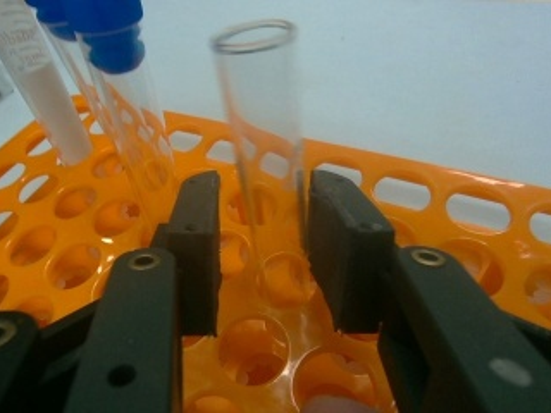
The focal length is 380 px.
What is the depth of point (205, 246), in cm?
7.5
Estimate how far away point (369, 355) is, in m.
0.084
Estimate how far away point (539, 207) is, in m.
0.112
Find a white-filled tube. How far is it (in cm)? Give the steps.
Position in the image: (33, 78)
Opposite edges: (15, 85), (54, 63)
Size in the image = sqrt((54 - 15)**2 + (85 - 63)**2) = 45 px
Real size ~ 1.6 cm
Distance from the camera = focal length * real size / size in the image = 380 * 1.6 / 45 = 13.5 cm
